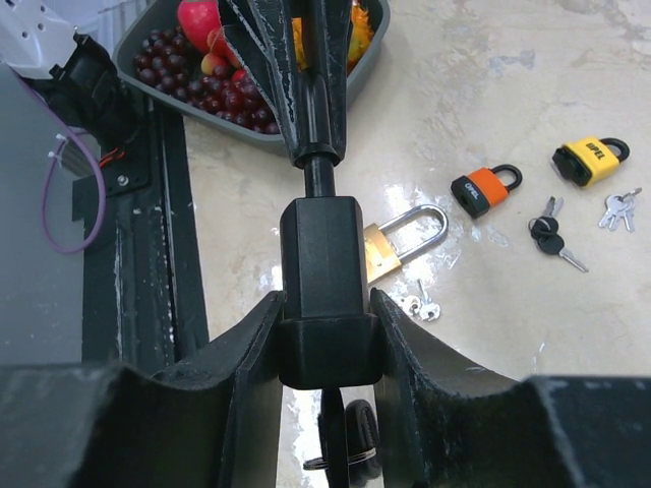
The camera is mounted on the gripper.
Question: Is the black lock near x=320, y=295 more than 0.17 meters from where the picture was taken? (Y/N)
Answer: N

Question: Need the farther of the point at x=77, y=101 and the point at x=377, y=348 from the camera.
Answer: point at x=77, y=101

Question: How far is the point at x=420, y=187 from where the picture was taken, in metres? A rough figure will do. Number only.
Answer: 0.46

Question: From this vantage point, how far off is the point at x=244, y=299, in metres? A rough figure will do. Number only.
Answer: 0.45

